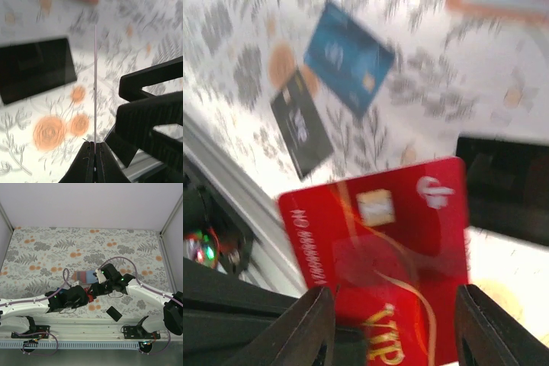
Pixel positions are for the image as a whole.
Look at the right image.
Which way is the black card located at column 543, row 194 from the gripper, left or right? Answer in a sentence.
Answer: Relative to the gripper, the black card located at column 543, row 194 is on the right.
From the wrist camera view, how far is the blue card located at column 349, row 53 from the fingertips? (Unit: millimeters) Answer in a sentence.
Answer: Distance from the claw tips to the blue card located at column 349, row 53 is estimated at 199 mm.
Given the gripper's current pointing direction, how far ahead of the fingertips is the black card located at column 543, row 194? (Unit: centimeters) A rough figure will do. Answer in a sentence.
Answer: In the gripper's forward direction, the gap from the tips to the black card located at column 543, row 194 measures 8 cm.
